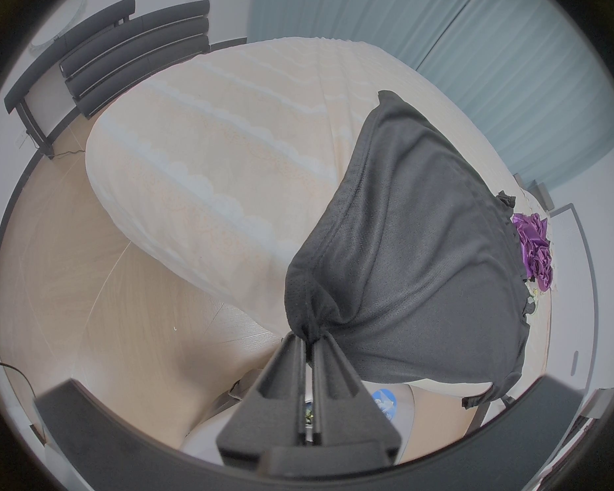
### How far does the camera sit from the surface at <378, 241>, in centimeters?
Looks like 12.2 cm.

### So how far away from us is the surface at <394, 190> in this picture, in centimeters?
Maybe 14.1 cm.

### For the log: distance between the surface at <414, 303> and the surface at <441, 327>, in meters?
About 0.049 m, straight-line.

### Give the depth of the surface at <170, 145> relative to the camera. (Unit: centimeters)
Estimated at 11.3 cm.

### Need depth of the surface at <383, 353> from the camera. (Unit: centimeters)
Its depth is about 11.3 cm.

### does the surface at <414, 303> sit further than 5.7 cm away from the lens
yes

